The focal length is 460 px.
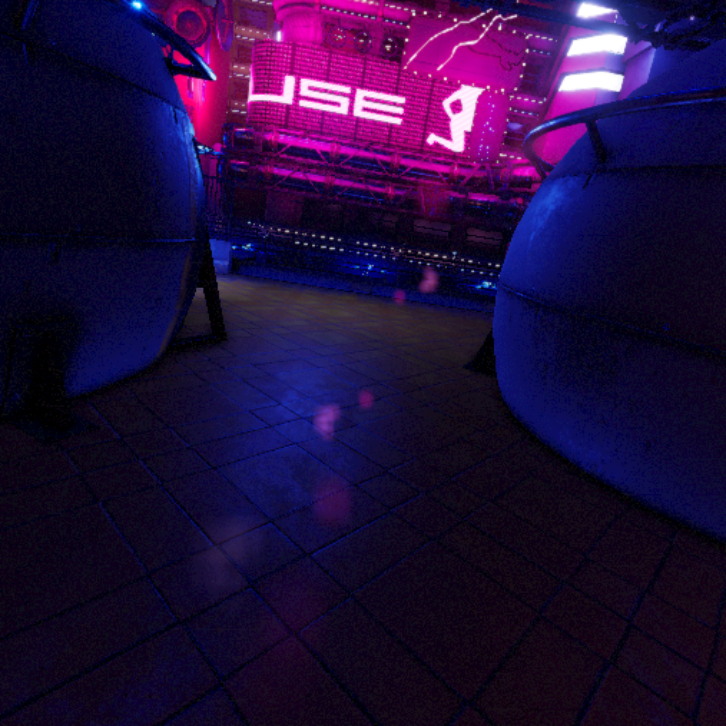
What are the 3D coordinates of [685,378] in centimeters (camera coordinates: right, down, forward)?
(278, 13, 382)

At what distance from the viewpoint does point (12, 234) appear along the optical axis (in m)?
3.76

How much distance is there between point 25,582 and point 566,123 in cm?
611

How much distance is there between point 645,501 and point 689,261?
2369mm

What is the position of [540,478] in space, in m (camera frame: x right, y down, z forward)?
(1.87, 1.20, 4.77)

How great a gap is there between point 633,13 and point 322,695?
15.3m

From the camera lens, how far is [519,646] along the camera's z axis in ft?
9.13

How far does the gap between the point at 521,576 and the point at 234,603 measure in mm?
1991

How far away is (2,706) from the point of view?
216cm

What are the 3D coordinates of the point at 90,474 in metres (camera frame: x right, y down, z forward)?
(-2.16, 0.88, 3.82)

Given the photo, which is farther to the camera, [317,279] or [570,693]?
[317,279]

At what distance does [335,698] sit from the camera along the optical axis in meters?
2.37

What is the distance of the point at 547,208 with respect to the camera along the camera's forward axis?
549 cm

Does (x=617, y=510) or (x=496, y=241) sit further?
(x=496, y=241)

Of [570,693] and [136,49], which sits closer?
[570,693]

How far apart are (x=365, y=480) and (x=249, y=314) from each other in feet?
21.0

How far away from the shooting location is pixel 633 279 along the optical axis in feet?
13.6

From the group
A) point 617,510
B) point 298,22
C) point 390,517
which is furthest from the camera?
point 298,22

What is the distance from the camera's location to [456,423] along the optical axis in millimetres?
5848

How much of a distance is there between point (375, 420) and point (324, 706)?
3423mm

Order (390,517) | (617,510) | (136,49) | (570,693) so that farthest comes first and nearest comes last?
(136,49) > (617,510) > (390,517) > (570,693)

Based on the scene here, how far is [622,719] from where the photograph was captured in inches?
95.9

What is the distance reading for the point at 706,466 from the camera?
12.7ft
